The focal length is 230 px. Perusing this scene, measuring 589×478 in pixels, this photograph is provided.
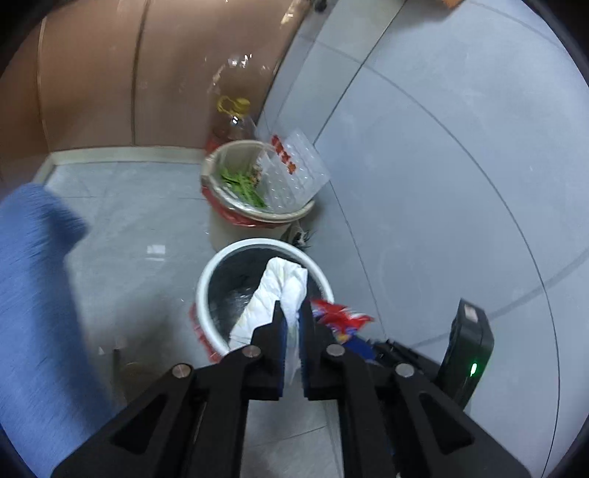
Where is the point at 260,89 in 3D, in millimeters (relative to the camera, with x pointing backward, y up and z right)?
(-597, 511, -99)

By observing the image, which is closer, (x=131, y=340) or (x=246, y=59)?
(x=131, y=340)

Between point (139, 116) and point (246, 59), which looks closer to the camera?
point (246, 59)

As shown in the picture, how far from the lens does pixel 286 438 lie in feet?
1.468

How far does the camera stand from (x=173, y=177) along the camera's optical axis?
2.455 feet

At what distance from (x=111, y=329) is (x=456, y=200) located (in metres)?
0.786

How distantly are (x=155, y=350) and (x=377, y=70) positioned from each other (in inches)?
34.07

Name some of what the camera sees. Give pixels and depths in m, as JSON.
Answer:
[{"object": "tiled floor", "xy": [147, 220], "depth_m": 0.626}, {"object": "white-rimmed bin", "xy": [221, 264], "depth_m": 0.386}, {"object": "beige bin", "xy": [235, 220], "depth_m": 0.454}]

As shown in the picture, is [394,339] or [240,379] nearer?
[240,379]

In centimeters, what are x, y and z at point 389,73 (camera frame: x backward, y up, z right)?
(-34.4, 37.6, 21.2)

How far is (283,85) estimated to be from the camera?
0.511m

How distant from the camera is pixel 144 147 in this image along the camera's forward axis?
2.167ft

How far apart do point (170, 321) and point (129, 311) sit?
0.122m

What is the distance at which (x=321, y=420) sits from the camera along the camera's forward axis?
505 mm

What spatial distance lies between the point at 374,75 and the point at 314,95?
0.558 ft

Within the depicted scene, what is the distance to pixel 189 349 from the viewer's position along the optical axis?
497mm

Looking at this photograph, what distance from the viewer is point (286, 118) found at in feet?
1.784

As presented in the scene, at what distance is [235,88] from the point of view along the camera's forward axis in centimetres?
57.2
